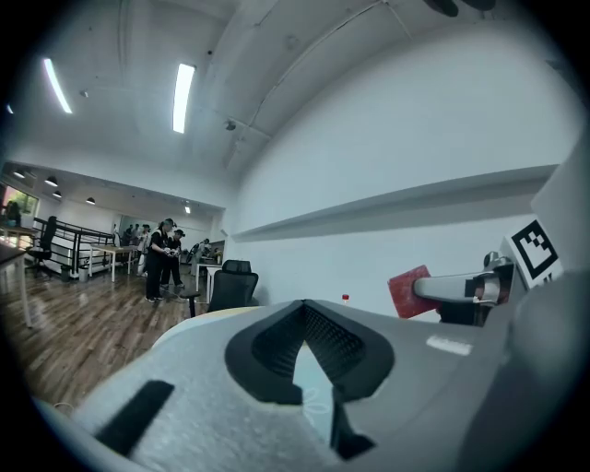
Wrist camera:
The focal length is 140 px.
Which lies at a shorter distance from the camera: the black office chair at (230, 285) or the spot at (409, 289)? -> the spot at (409, 289)
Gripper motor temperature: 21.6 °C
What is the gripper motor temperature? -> 21.6 °C
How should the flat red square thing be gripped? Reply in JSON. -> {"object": "flat red square thing", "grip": "pinch by opposite faces near an edge", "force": "gentle"}
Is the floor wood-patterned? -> Yes, the floor has a wood-plank pattern.
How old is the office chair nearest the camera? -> Can't tell from a photo.
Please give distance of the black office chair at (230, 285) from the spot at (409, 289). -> 1.64 m
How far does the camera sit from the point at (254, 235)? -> 2.19 m
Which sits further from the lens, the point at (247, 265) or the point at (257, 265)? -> the point at (257, 265)
